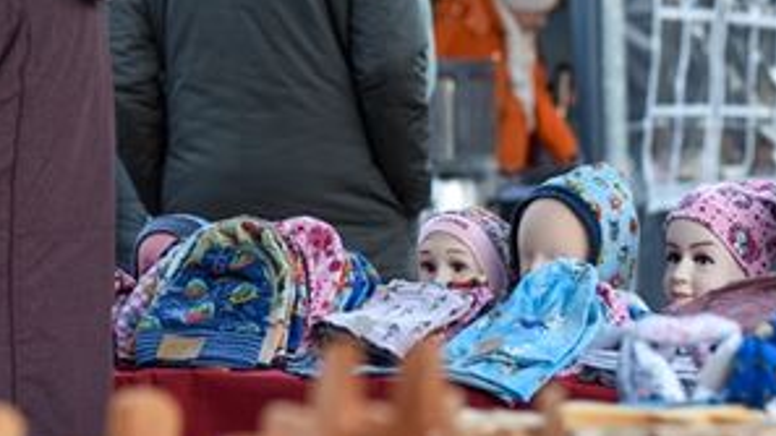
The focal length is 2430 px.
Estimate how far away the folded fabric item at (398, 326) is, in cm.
434.0
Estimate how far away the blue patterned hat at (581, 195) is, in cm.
446.9
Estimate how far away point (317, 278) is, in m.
4.516
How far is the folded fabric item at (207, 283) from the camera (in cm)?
444.5
